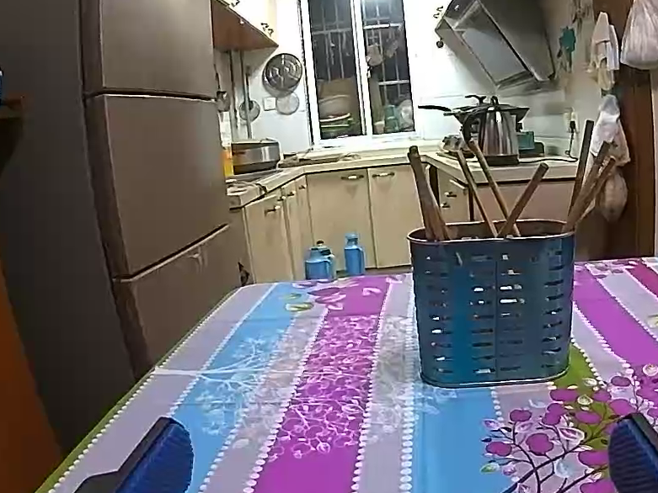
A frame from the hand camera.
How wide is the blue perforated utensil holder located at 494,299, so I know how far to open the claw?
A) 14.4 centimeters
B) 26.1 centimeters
A
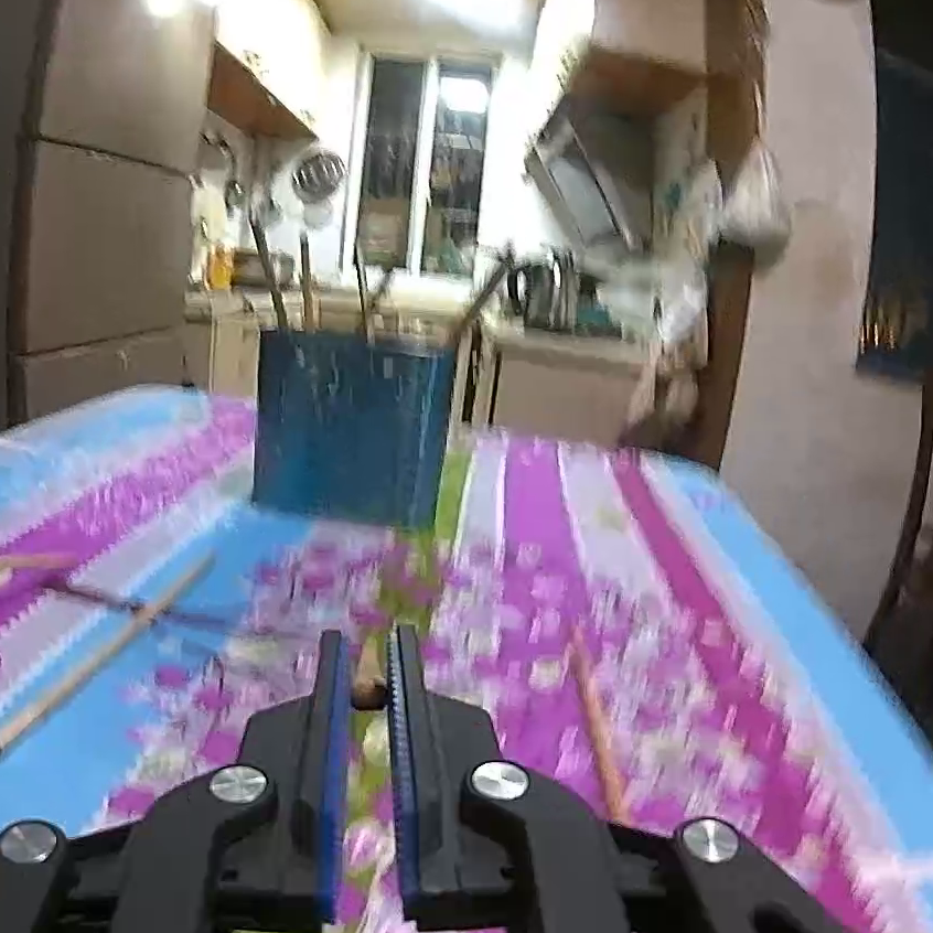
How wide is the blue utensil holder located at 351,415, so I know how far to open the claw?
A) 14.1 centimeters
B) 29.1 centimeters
A
